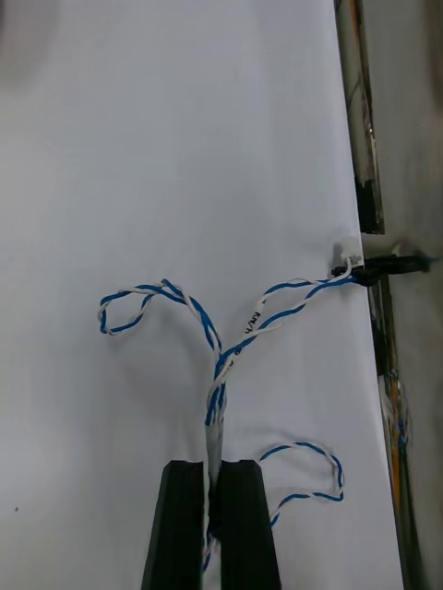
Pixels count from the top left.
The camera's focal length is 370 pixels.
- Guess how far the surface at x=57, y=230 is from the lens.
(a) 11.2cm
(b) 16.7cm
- a
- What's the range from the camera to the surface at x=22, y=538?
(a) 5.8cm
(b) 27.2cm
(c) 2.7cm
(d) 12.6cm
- d
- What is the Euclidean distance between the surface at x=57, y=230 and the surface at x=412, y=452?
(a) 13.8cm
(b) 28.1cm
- a
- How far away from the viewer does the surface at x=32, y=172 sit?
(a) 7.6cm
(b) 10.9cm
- b
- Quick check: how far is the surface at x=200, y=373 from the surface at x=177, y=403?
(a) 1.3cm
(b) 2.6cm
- a
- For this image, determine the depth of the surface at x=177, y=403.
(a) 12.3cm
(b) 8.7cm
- a
